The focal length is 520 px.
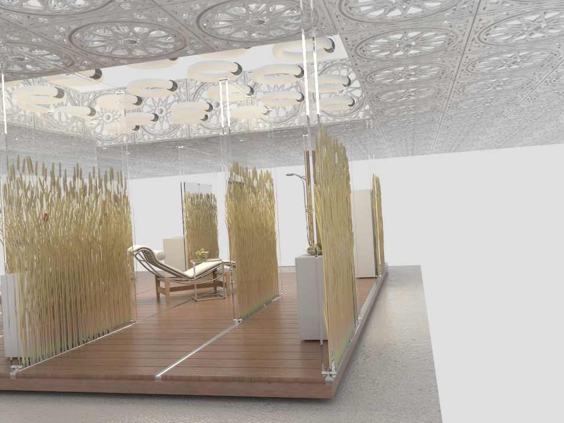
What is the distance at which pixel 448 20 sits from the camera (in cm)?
479

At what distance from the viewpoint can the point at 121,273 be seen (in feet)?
18.3

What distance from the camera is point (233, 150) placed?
5552 millimetres

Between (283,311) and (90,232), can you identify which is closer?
(90,232)

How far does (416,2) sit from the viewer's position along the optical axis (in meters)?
4.31

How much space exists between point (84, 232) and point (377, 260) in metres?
5.24

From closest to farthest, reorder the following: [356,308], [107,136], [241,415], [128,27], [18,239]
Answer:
[241,415]
[18,239]
[128,27]
[356,308]
[107,136]

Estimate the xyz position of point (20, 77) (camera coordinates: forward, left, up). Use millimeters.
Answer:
(4309, 2151, 1104)

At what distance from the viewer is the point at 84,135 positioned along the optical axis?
5102 millimetres

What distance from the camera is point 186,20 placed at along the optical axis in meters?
4.42

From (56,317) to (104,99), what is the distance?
7.57 feet

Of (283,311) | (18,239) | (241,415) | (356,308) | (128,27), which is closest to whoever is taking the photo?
(241,415)

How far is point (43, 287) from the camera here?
4.42 meters

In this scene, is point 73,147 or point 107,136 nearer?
point 73,147

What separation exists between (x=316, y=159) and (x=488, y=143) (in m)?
12.4

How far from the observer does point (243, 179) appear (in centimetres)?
584

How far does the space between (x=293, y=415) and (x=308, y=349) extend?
981 mm

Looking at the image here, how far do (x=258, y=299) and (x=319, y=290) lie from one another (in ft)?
8.95

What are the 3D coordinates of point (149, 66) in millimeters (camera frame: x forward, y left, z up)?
(6370, 1612, 1770)

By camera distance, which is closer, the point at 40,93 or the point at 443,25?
the point at 40,93

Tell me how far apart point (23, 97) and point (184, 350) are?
2.51 meters

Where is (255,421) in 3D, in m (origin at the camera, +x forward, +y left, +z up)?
(3.23, 0.16, -1.30)

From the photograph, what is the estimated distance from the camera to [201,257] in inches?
292
